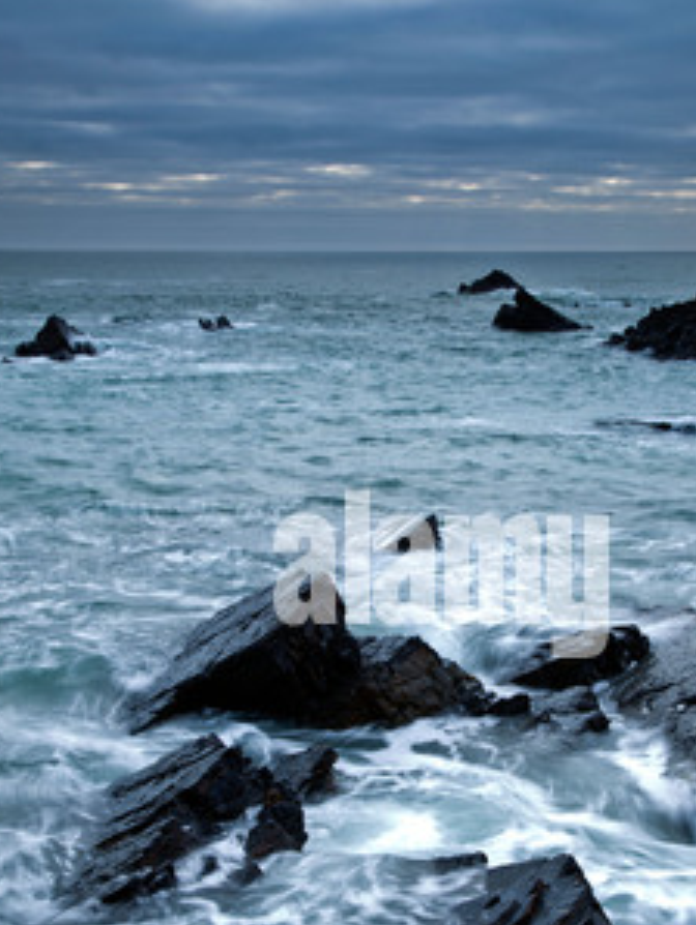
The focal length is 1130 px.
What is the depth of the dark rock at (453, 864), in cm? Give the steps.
Endpoints: (426, 867), (487, 859)
Real span ≈ 29.9 cm
Span in pixels = √((487 - 426)² + (867 - 859)²) = 62 px
Distance from the camera = focal length · real span / span in pixels = 1130 · 29.9 / 62 = 545.0 cm
